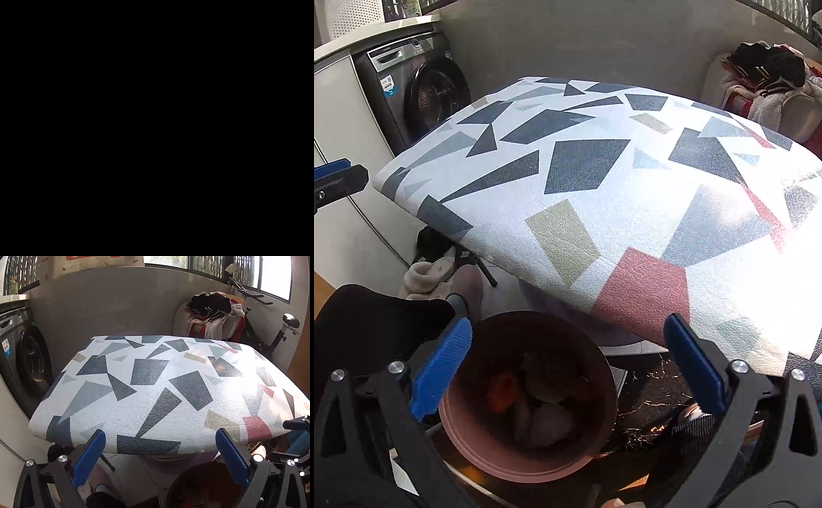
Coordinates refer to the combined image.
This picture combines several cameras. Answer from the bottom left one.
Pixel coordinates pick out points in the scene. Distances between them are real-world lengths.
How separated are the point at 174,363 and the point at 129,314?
0.949m

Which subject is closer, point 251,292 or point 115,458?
point 115,458

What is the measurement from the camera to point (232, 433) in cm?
23.8

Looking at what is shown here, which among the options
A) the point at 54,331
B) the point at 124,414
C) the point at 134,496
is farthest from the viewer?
the point at 54,331

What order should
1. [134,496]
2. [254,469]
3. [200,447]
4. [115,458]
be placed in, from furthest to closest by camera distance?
[115,458] > [134,496] > [200,447] > [254,469]

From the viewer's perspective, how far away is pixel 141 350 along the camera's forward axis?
1.760 feet

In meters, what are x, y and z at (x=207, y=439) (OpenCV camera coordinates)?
(0.102, 0.110, 0.234)

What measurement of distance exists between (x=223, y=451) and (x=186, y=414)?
0.647 ft

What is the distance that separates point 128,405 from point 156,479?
0.496 meters

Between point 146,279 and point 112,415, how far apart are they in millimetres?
1236

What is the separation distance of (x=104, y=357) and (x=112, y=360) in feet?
0.155

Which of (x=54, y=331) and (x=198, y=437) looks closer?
(x=198, y=437)

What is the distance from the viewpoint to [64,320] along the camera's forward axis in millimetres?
891

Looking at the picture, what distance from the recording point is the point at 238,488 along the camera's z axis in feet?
0.878

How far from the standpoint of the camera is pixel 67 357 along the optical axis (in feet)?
3.602

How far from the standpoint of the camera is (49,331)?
863 millimetres

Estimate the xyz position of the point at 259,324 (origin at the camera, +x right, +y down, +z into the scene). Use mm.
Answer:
(1286, -748, 1219)

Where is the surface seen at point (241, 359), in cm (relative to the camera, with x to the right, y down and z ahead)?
(37.8, -10.4, 51.2)

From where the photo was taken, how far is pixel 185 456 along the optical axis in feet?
2.094

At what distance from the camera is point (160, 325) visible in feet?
4.439

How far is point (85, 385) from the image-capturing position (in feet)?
1.174

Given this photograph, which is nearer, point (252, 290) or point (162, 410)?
point (162, 410)

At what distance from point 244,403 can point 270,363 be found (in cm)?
44.2
